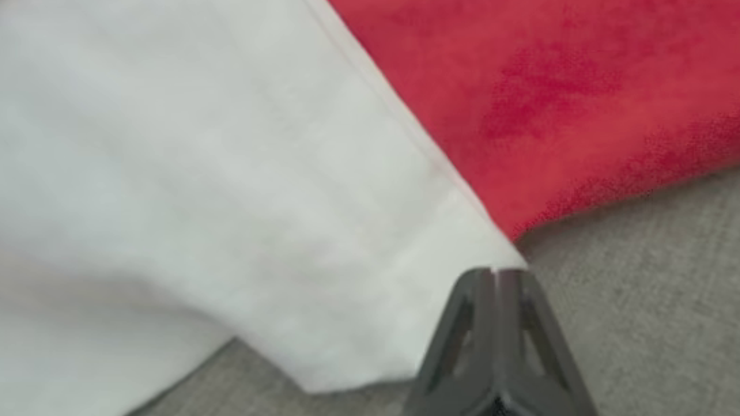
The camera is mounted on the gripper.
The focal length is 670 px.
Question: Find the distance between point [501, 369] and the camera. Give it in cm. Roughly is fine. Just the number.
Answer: 8

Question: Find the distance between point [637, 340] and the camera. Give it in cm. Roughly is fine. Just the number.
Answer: 9

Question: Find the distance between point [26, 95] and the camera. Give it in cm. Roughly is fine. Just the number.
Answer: 13

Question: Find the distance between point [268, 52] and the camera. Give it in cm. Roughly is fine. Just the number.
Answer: 13

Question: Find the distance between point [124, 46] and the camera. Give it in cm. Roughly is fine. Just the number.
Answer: 14

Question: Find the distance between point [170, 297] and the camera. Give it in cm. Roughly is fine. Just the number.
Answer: 11

